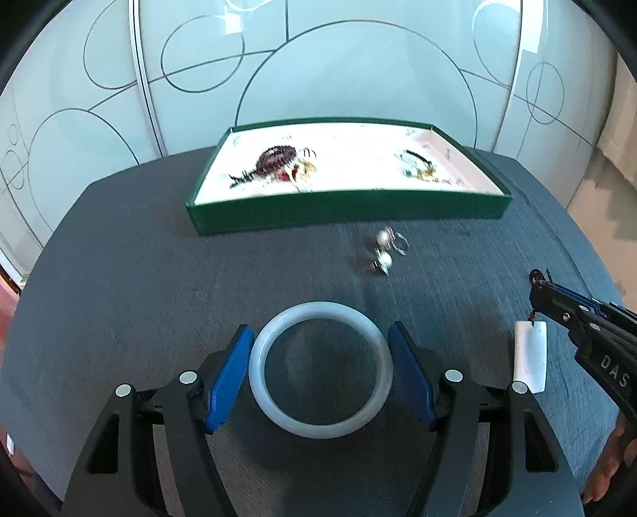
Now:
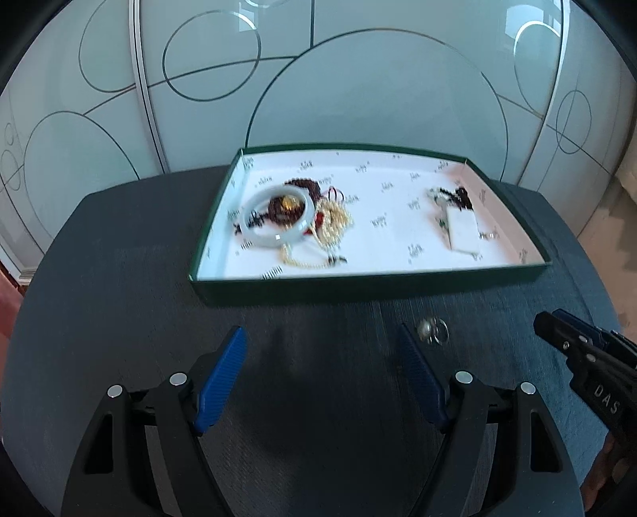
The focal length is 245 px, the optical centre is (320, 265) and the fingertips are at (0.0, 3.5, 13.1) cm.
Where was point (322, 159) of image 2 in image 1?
[299, 132]
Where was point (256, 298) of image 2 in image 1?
[242, 221]
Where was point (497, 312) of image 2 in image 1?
[459, 236]
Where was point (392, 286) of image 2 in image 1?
[355, 205]
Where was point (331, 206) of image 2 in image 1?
[305, 160]
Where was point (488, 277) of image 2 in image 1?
[448, 204]
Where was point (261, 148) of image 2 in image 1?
[247, 126]
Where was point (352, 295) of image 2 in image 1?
[320, 215]
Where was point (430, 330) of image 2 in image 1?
[387, 237]
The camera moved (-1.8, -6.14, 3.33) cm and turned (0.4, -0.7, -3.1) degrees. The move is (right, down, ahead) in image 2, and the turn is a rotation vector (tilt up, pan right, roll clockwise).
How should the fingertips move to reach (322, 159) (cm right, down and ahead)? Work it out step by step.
Same point in image 1: (299, 132)
Lens distortion: too large to triangulate
Estimated depth ≈ 29.8 cm
Right of the camera ≈ 0.2 cm
Down from the camera ≈ -13.9 cm
Offset = (right, down, depth) − fingertips = (0.2, -13.9, 29.8) − (0.0, 3.5, 13.1) = (0.2, -17.4, 16.7) cm
Between the fingers? no
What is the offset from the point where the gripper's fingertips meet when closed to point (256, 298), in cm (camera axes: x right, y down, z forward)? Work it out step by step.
Same point in image 1: (242, 221)
Lens distortion: small
Without the rotation = (242, 221) rotated by (-0.4, 0.7, 3.1) degrees = (248, 219)
Parallax in y = 219 − 298 = -79 px
Pixels from centre = 219 − 265 = -46 px
Depth = (focal length × move down − pixels from centre × move ahead) ÷ parallax = (245 × (-6.14) − (-46) × 3.33) ÷ (-79) = (-1504.3 − (-153.18)) ÷ (-79) = -1351.12 ÷ (-79) = 17.1 cm
Right of the camera ≈ -4.6 cm
Down from the camera ≈ 2.4 cm
Offset = (right, down, depth) − fingertips = (-4.6, 2.4, 17.1) − (0.0, 3.5, 13.1) = (-4.6, -1.1, 4.0) cm
Between the fingers? no
